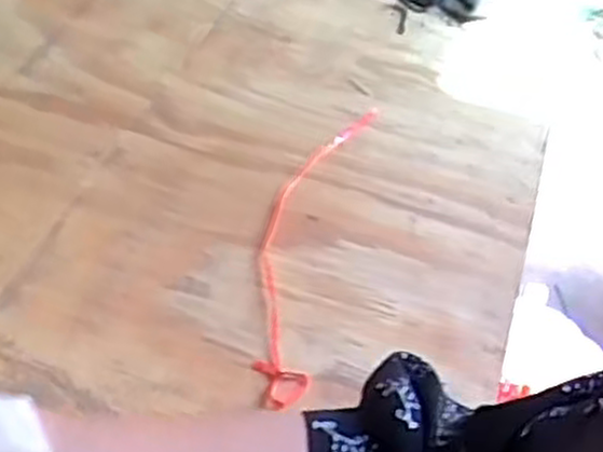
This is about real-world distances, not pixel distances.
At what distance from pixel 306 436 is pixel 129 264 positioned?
0.874ft

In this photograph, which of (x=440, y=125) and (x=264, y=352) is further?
(x=440, y=125)

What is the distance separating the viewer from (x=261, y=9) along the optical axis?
831mm

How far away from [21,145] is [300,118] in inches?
8.88

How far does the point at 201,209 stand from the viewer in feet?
2.039

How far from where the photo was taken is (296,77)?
76.2 centimetres

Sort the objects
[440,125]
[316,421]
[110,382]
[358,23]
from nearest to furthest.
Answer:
[316,421]
[110,382]
[440,125]
[358,23]

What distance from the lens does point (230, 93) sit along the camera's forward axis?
724 mm

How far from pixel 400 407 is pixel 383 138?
403mm

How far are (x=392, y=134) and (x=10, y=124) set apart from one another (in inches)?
11.97

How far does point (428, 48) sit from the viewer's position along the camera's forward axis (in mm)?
853

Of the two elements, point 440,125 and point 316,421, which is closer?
point 316,421

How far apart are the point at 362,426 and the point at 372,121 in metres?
0.426

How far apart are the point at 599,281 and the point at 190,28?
3.020 feet

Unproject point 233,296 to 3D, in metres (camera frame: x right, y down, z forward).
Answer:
(-0.045, 0.046, 0.563)

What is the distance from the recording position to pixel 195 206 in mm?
623

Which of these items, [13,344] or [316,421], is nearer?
[316,421]

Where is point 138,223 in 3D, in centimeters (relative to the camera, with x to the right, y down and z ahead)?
(-11.4, -0.2, 60.0)

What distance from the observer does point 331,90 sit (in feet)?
2.479

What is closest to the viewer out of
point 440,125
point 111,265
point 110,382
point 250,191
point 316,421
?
point 316,421

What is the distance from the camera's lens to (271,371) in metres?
0.524

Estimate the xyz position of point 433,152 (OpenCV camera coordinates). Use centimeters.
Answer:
(10.6, -5.9, 70.1)

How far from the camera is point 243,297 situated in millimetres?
564
